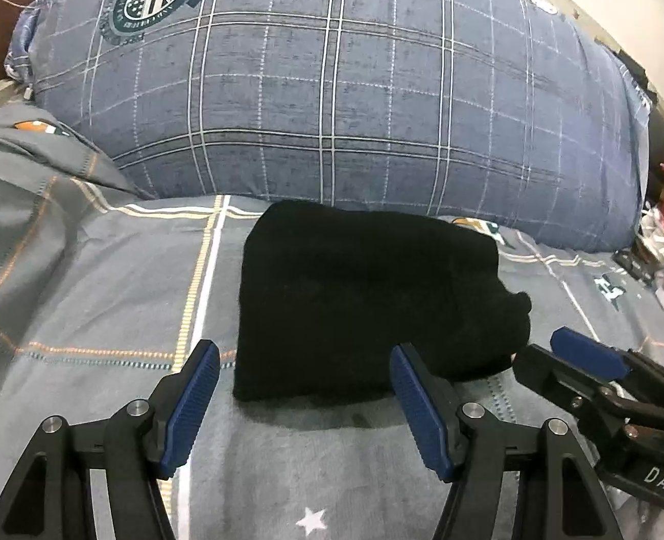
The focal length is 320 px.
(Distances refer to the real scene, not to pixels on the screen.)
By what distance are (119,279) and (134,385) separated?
115 millimetres

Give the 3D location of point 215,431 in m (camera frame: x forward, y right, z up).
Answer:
(0.159, -0.067, -0.096)

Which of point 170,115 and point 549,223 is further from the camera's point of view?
point 549,223

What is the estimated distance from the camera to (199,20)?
265 millimetres

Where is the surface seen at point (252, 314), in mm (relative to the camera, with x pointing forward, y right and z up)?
(181, -47, -26)

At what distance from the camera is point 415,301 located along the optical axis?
0.206 meters

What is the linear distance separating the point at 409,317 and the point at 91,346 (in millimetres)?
234

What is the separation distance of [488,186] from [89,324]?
510 mm

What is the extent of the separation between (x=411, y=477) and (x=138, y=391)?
183mm

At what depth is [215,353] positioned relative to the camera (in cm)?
10.6

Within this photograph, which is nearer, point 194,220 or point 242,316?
point 242,316

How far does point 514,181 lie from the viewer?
41.6 cm

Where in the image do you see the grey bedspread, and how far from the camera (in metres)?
(52,295), 0.206 metres

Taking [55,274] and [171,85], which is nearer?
[55,274]

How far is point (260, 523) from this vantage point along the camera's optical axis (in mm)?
125

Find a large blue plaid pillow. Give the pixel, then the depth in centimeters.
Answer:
(348, 91), 33.4 centimeters

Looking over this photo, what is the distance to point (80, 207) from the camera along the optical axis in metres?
0.259

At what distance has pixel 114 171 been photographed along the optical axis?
31.7 centimetres

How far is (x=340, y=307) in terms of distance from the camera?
193 mm

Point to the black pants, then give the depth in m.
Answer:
[374,306], 0.199 m
